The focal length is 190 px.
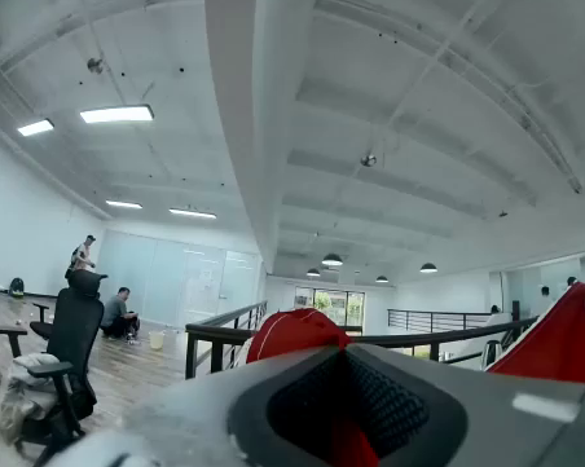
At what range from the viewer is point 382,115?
7.635ft

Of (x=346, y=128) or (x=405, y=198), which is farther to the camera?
(x=405, y=198)

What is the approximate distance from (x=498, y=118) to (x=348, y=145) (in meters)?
2.38

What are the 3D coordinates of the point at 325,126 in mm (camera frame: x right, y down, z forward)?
(463, -1701, 2868)

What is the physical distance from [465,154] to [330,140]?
2.33 metres

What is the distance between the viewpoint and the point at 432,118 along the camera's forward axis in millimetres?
2087

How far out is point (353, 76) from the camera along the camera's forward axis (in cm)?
195.6

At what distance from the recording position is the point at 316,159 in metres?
3.70

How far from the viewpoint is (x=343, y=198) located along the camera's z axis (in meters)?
4.66

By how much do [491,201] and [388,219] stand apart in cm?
275.7

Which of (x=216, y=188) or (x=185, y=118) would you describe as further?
(x=216, y=188)

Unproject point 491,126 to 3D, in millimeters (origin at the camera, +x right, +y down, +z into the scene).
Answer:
(2714, -1654, 1734)

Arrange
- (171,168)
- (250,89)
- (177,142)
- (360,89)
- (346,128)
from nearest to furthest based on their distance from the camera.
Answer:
(250,89) → (360,89) → (346,128) → (177,142) → (171,168)

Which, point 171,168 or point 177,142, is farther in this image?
point 171,168

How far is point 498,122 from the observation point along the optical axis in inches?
63.62

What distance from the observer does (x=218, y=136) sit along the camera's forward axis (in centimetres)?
337.8

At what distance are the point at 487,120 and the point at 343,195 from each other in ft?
10.71

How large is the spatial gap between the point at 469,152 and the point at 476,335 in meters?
2.95

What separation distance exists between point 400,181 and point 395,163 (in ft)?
2.12

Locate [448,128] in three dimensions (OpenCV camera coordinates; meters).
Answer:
(2.184, -1.617, 2.126)

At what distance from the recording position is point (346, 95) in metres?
2.23

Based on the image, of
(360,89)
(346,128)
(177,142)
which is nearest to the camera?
(360,89)

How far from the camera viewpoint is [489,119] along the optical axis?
166.3 centimetres
